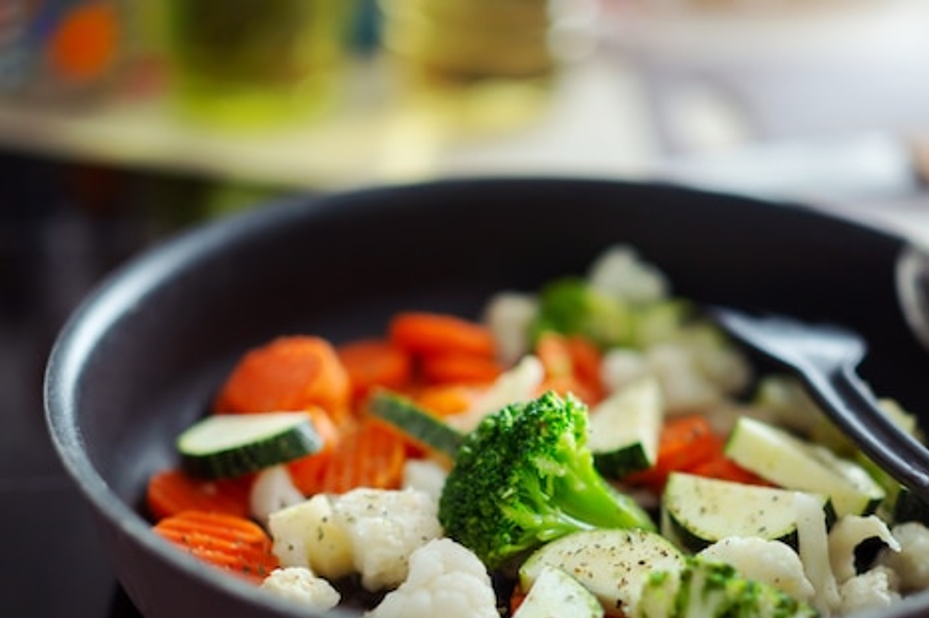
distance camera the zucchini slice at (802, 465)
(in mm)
Looks like 558 mm.

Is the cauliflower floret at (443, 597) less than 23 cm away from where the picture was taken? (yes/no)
No.

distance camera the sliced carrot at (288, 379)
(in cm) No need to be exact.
Roughly 60 cm from the viewpoint.

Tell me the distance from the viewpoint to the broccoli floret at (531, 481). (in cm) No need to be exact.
About 53 cm.

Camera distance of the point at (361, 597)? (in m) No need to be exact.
I'd say 0.54 m.

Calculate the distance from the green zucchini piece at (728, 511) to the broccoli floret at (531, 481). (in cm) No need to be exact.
I get 5 cm.

